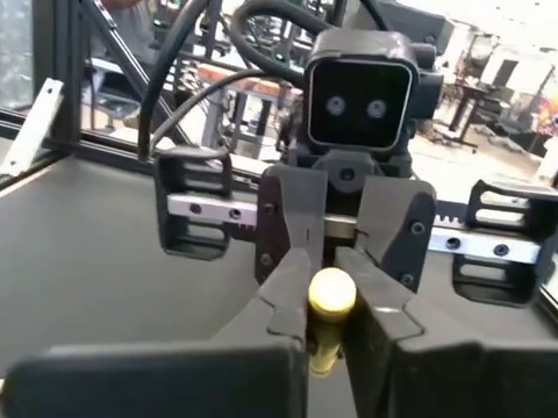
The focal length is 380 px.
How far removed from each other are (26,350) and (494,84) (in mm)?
5447

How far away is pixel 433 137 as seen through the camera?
4830 millimetres

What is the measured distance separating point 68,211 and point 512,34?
5481 millimetres

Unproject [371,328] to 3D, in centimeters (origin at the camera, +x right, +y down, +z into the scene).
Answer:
(1.7, 2.2, 7.1)

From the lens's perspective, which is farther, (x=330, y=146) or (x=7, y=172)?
(x=7, y=172)

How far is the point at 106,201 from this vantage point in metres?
0.489

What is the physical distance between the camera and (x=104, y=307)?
0.330 m

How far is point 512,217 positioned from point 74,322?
0.317m

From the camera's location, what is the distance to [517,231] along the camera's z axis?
16.6cm

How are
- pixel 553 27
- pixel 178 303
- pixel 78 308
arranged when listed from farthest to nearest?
pixel 553 27 > pixel 178 303 > pixel 78 308

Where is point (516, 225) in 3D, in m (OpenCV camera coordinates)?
(0.105, 0.007, 0.166)

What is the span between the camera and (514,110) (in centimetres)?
455.0

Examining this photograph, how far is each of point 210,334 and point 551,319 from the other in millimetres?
438

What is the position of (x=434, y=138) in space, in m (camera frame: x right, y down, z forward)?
(1.983, -0.899, 4.804)

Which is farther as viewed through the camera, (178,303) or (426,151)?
(426,151)

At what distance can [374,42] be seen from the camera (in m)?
0.161

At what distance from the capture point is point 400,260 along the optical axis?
0.155m

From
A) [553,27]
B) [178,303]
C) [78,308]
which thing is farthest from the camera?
[553,27]

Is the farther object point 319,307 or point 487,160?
point 487,160

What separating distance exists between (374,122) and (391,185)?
0.103ft

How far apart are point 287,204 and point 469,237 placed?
0.081 m

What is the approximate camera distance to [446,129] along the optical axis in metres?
4.945

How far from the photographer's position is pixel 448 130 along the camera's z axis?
493.1cm
